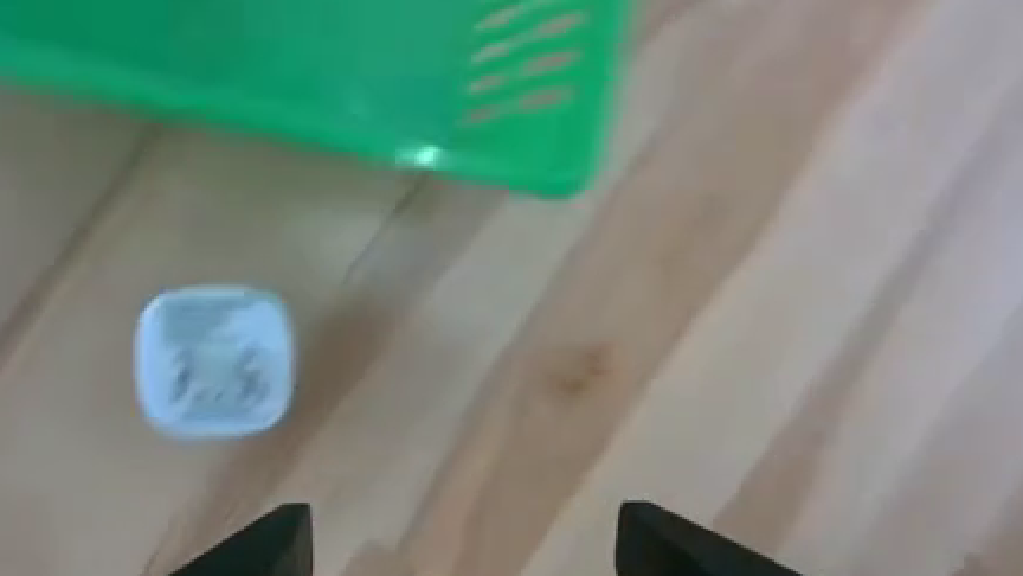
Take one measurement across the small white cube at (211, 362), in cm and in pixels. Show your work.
Actual size ≈ 3.0 cm
Opposite edges: (133, 362), (292, 362)
Size in pixels = 292 - 133 = 159 px
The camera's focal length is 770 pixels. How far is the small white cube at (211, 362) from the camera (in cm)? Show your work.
Distance from the camera = focal length · actual size / size in pixels = 770 · 3.0 / 159 = 14.5 cm
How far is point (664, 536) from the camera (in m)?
0.092
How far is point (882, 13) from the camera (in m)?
0.205
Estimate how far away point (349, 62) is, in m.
0.175
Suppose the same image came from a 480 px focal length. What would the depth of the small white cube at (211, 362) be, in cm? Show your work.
Distance from the camera = focal length · actual size / size in pixels = 480 · 3.0 / 159 = 9.1 cm
